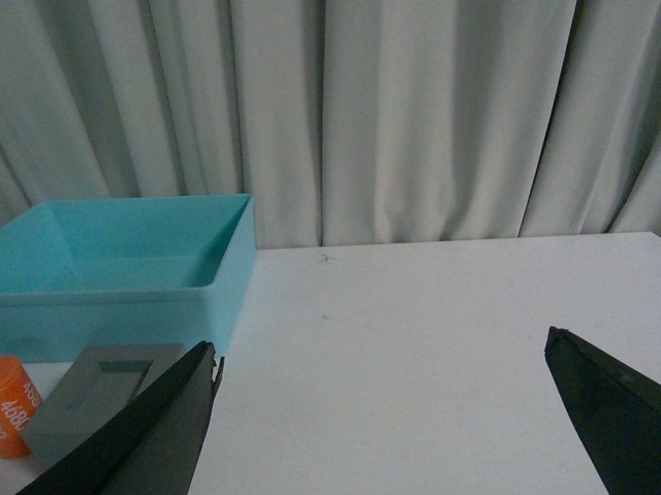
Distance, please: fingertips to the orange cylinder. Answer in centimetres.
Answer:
37.6 centimetres
